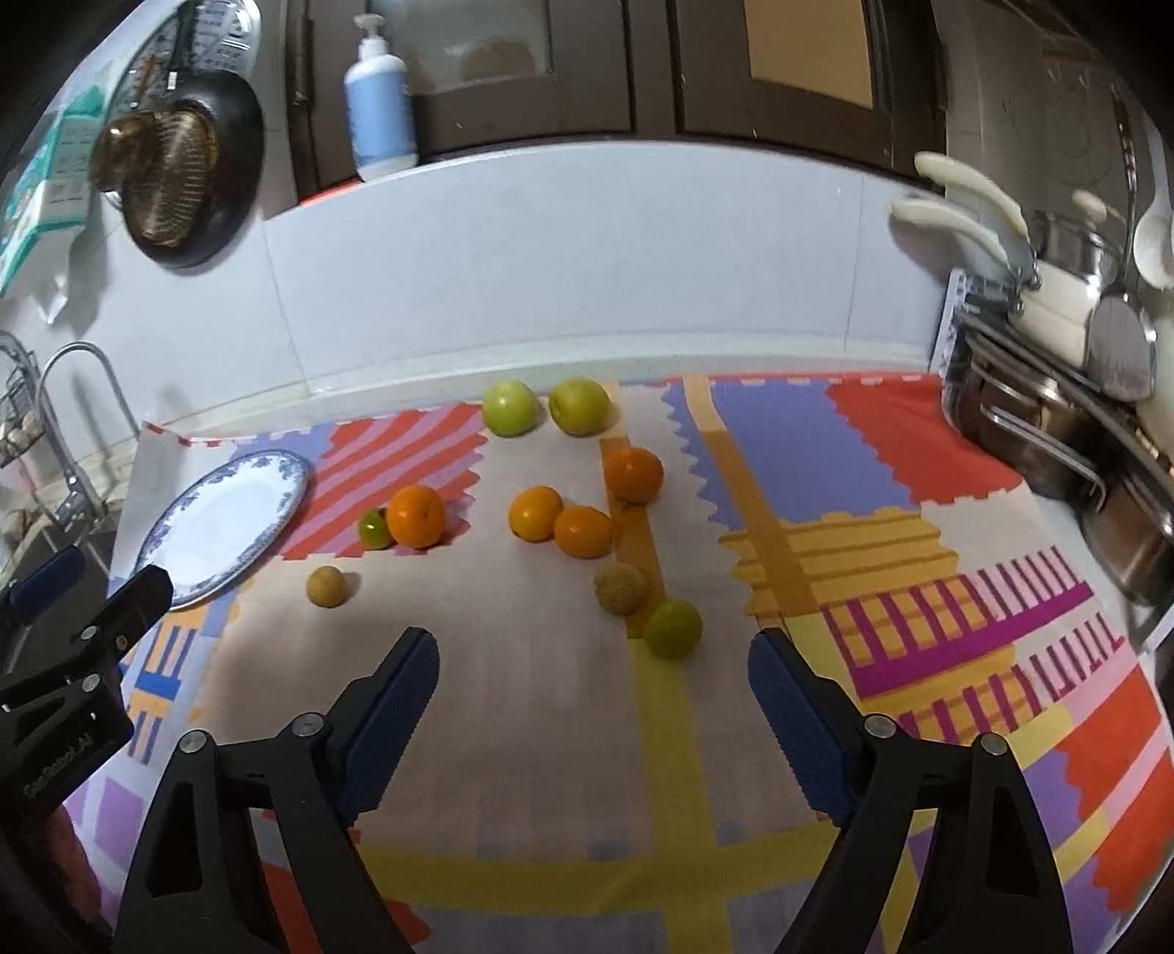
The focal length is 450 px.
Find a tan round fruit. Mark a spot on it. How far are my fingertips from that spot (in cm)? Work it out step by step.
Where the fingertips would meet: pixel (597, 630), depth: about 12.9 cm
Tan round fruit: pixel (621, 584), depth: about 23.1 cm
Forward = object depth - fingertip depth = 23.1 - 12.9 = 10.2 cm
Right of the fingertips: about 1.3 cm
Down from the fingertips: about 0.4 cm
Distance = sqrt(forward^2 + right^2 + down^2) = sqrt(10.2^2 + 1.3^2 + 0.4^2) = 10.3 cm
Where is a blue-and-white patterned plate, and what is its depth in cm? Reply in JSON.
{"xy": [234, 511], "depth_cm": 33.0}
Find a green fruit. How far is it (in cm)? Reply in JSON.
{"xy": [674, 624], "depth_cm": 21.0}
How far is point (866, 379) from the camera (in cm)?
41.5
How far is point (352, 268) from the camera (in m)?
0.34
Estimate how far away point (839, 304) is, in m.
0.39
